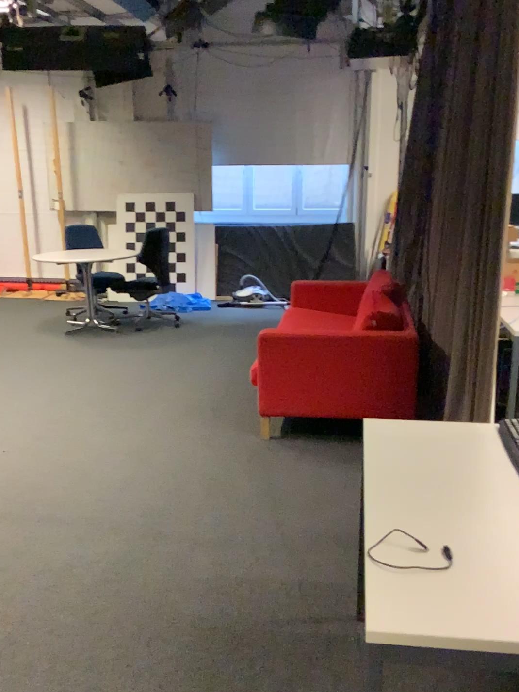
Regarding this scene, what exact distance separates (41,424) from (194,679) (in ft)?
8.54

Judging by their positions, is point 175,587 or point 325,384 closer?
point 175,587

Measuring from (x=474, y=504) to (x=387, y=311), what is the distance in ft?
8.47

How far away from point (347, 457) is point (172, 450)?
956 mm

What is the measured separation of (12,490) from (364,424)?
2055 millimetres

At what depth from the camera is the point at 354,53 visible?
13.1 feet

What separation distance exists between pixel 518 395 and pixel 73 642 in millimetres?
2745

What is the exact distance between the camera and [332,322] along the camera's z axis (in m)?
4.46

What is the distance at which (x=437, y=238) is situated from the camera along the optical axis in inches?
159

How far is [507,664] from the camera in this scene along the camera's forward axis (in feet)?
6.87

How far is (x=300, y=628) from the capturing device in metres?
2.60

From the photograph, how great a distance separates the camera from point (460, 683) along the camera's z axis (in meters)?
2.28

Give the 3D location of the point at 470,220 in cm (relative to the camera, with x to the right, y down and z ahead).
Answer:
(98, -58, 362)

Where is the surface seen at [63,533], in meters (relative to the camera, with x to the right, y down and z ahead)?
(-0.84, 0.81, 3.28)

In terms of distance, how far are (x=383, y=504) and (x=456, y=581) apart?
38 centimetres

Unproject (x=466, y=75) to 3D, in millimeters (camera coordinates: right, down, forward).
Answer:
(945, -1230, 3575)

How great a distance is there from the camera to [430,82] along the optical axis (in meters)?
3.79

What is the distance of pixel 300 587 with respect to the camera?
2.85 metres

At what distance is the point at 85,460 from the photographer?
4073mm
